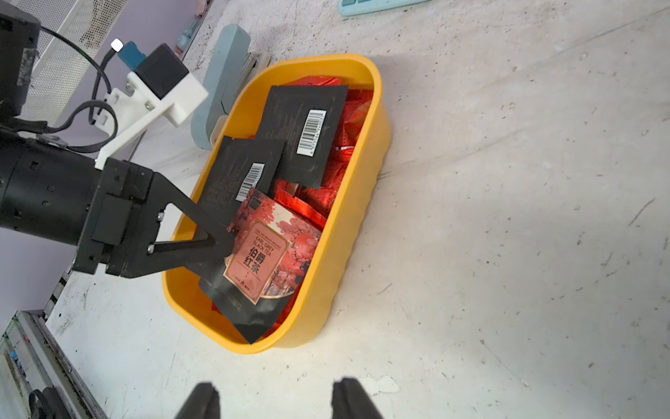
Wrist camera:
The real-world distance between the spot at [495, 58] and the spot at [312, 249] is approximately 9 in.
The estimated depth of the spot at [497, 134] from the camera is 12 in.
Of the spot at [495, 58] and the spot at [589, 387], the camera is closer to the spot at [589, 387].
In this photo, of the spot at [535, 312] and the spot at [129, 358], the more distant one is the spot at [129, 358].
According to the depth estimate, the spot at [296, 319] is 9 in from the camera.
